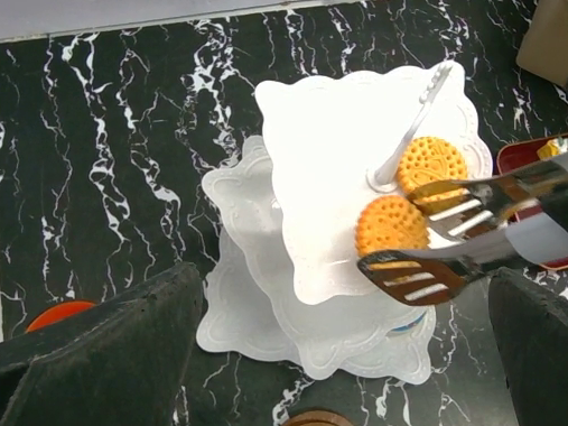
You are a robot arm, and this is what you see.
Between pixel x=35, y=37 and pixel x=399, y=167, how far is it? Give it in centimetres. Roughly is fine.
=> 55 centimetres
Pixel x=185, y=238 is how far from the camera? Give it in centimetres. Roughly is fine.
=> 56 centimetres
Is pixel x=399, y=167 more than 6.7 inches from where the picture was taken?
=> Yes
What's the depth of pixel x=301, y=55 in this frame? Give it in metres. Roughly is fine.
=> 0.64 metres
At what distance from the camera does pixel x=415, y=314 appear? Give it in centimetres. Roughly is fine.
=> 39 centimetres
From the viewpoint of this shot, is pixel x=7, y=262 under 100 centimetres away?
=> Yes
